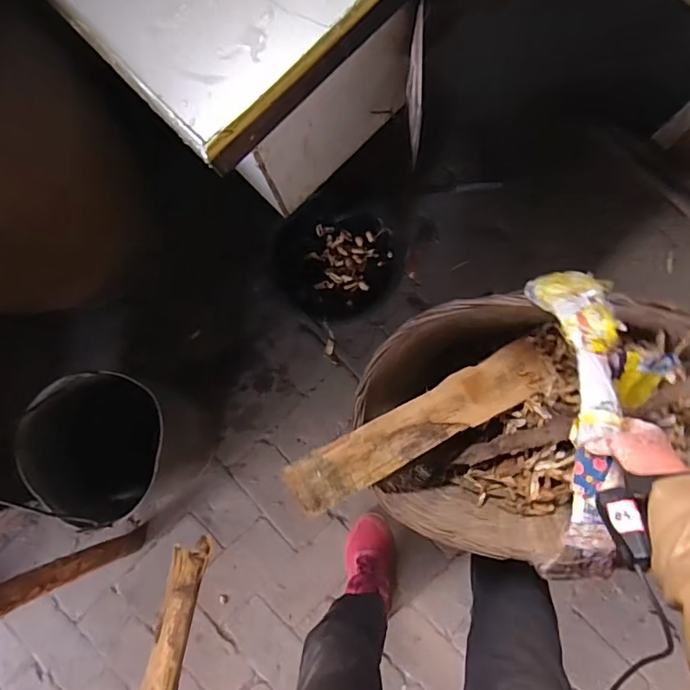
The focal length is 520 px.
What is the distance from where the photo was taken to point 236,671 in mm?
1155

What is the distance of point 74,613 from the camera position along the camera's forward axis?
1216 mm

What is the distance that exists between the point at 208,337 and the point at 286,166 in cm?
59.1

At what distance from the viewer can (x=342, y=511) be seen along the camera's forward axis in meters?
1.143

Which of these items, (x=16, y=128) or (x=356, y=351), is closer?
(x=16, y=128)

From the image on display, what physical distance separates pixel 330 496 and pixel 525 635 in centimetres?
30.1

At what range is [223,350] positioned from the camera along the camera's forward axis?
4.007ft

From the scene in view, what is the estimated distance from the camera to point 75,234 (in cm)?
83.4

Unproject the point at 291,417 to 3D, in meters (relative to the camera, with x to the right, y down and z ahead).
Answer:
(-0.124, 0.166, 1.201)

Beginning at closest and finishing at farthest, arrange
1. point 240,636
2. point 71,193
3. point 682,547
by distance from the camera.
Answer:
point 682,547, point 71,193, point 240,636

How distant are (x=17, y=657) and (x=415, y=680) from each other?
900 mm

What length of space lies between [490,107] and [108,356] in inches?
39.47

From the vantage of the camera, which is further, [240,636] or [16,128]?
[240,636]

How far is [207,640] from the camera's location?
1171 mm

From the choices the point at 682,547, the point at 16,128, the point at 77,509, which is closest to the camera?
the point at 682,547

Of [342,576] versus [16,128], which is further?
[342,576]

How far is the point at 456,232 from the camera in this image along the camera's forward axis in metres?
1.233

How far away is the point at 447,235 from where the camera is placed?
1236 mm

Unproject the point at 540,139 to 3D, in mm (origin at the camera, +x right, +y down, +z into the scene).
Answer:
(437, -460, 1172)

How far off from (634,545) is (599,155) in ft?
3.280

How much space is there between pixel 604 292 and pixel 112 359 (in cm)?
99.2

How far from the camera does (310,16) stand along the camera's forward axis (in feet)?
1.689

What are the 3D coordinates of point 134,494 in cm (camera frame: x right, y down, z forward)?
(-36.3, 25.8, 90.0)
